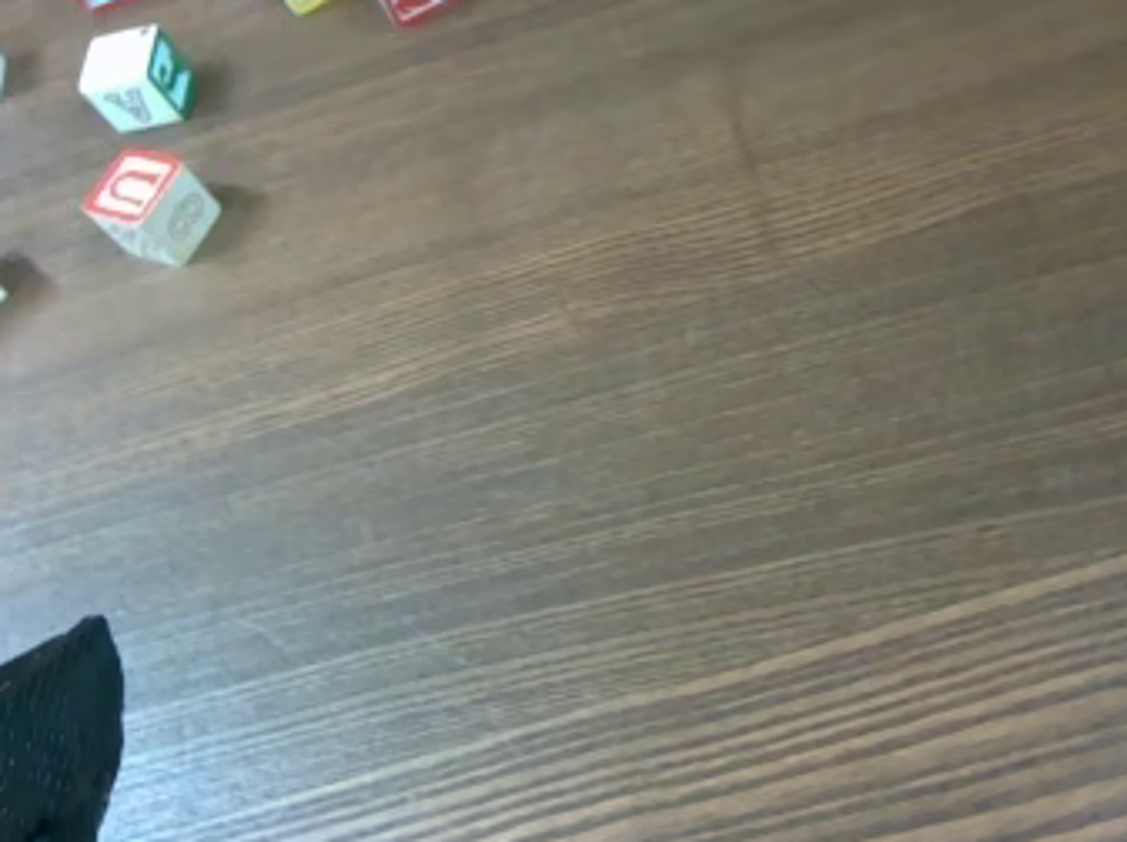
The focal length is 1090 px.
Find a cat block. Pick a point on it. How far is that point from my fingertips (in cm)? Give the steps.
Where the fingertips would meet: pixel (642, 693), depth ≈ 9.5 cm
Cat block: pixel (155, 212), depth ≈ 39.9 cm
Forward = object depth - fingertip depth = 39.9 - 9.5 = 30.4 cm
Right of the fingertips ≈ -18.1 cm
Down from the fingertips ≈ -6.6 cm
Straight-line distance = √(forward² + right² + down²) = √(30.4² + (-18.1)² + (-6.6)²) = 36.0 cm
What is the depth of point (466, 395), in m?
0.362
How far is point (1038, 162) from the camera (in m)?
0.364
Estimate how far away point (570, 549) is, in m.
0.327
